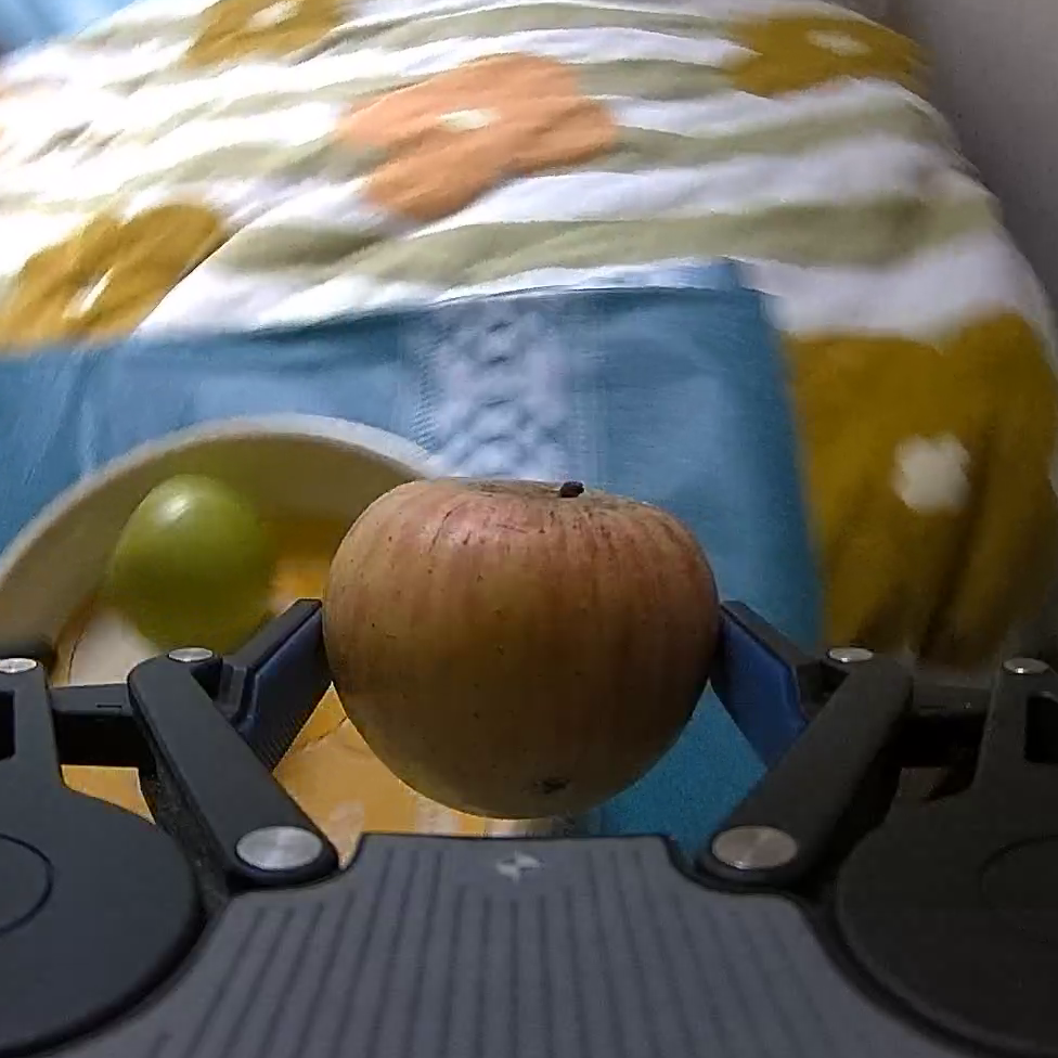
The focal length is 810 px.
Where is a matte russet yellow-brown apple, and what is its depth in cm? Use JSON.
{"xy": [518, 641], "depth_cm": 10.5}
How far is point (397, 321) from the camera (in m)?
0.326
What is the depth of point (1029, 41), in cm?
69.9
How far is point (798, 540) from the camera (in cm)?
24.0
